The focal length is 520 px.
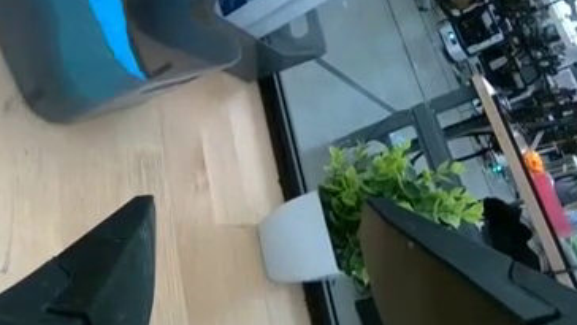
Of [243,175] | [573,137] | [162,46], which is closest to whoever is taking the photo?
[162,46]

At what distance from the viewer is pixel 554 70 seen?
13.646 ft

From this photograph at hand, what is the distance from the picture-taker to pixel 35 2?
9.94 inches

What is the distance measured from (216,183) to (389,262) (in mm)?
330

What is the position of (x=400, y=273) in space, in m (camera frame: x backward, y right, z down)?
(-0.094, 0.019, 0.019)

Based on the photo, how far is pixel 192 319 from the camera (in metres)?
0.343

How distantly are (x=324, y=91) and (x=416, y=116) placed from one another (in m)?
0.613

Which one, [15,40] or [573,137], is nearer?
[15,40]

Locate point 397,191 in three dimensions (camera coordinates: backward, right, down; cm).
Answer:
(-38.2, 7.6, 2.0)

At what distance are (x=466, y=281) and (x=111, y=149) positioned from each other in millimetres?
291

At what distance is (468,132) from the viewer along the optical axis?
10.231 ft

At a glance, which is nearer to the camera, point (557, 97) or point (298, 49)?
point (298, 49)

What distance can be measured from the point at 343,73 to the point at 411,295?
10.953 ft

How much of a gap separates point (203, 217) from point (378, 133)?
2.605 m

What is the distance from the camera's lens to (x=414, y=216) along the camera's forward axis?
3.92 inches

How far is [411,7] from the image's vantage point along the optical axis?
5.288 metres

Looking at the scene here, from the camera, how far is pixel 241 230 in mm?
427

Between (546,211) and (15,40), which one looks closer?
(15,40)

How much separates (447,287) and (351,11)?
398.5 cm

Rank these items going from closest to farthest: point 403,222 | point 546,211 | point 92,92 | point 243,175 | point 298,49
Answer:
point 403,222, point 92,92, point 243,175, point 298,49, point 546,211

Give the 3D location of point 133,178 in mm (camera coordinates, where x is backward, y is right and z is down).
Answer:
(-339, -105, 11)

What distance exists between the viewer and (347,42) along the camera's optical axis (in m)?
3.558

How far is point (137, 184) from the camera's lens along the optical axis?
33.9cm
